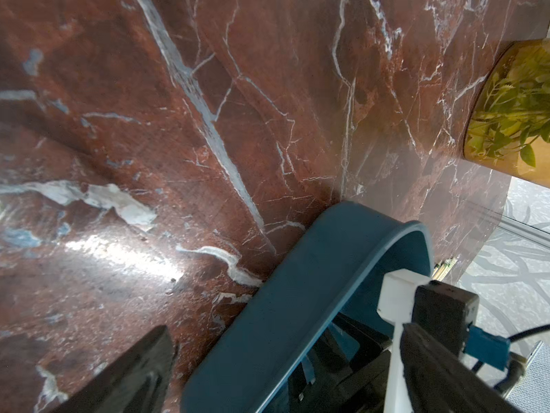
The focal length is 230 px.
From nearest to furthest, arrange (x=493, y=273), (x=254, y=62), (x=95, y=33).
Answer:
1. (x=95, y=33)
2. (x=254, y=62)
3. (x=493, y=273)

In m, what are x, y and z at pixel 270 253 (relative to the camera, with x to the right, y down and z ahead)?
(-0.003, 0.035, 0.183)

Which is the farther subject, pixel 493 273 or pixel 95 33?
pixel 493 273

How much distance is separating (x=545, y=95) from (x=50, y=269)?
0.428 meters

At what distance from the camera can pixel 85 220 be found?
108mm

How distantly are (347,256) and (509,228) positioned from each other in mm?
920

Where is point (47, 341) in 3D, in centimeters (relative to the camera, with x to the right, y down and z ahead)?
(-11.3, 6.3, 12.0)

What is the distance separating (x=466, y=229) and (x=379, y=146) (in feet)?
1.534

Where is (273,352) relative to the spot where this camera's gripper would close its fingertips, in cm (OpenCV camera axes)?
(-0.5, 3.5, 4.9)

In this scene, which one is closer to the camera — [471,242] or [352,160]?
[352,160]

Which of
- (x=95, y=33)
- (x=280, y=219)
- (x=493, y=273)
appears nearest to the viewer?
(x=95, y=33)

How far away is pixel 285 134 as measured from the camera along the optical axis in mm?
146

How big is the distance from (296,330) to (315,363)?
0.147ft

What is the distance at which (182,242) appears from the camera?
0.452ft

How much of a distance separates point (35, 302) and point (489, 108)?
16.82 inches

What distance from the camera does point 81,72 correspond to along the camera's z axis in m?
0.088

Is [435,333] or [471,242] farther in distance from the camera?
[471,242]

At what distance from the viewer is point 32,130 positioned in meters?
0.087

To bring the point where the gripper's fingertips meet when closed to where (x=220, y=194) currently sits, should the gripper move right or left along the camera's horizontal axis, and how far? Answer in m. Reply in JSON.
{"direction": "left", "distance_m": 0.036}

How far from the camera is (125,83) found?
0.313ft

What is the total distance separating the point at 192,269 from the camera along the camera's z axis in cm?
14.9

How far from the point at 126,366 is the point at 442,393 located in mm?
98

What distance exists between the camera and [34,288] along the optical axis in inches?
4.25

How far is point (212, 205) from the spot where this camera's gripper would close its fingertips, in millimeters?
78

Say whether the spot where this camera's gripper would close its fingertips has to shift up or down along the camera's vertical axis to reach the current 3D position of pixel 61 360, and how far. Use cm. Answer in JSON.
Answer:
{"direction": "down", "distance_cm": 2.6}

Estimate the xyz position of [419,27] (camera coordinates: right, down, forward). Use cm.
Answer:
(11.0, -12.8, 17.1)

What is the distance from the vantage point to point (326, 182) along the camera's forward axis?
18.4cm
